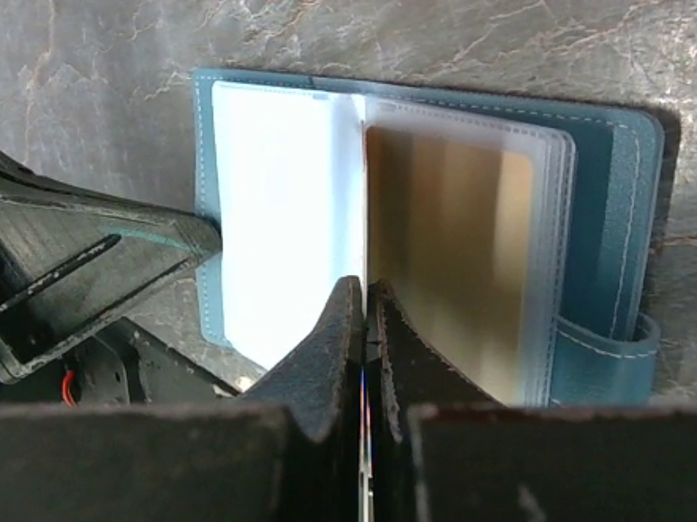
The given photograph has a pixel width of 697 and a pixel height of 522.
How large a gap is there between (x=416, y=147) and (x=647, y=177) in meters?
0.057

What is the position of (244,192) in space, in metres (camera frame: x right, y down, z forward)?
(-0.035, -0.023, 0.207)

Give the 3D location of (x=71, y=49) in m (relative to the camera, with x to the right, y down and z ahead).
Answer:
(-0.138, -0.105, 0.307)

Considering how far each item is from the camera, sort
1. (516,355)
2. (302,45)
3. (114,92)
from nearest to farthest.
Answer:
(516,355) → (302,45) → (114,92)

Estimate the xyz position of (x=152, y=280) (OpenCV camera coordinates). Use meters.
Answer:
(-0.070, 0.007, 0.226)

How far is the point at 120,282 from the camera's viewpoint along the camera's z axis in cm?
22.7

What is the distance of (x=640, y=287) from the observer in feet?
0.414

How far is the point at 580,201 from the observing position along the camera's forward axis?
0.425ft

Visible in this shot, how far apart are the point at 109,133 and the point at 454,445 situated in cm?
29.8

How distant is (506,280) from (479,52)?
0.177 ft

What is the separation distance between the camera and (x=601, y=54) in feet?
0.397

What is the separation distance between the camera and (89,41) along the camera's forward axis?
291mm

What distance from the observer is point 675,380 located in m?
0.127

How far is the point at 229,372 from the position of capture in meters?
0.268

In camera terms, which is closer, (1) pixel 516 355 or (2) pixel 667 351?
(2) pixel 667 351

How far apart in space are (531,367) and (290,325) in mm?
85

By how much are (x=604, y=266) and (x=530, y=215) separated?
0.063 ft

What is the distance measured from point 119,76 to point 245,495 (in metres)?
0.279

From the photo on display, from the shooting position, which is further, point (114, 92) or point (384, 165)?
point (114, 92)

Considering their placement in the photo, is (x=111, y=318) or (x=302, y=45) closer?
(x=302, y=45)

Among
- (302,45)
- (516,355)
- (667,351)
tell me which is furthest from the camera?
(302,45)

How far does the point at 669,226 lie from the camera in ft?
0.395

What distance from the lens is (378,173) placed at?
0.166 meters
